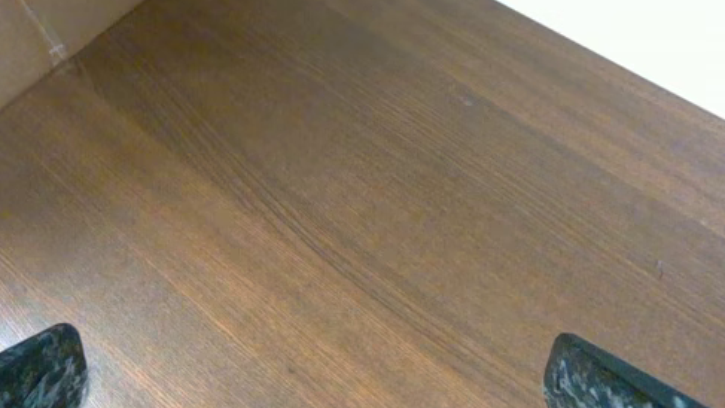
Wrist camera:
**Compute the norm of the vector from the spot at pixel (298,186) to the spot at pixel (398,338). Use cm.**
18.0 cm

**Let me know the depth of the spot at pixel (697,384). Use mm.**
453 mm

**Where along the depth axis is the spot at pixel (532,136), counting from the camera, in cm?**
55.2 cm

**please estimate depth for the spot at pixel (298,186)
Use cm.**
50.3 cm

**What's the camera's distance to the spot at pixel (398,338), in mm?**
448 mm

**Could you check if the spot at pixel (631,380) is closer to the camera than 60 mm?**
No

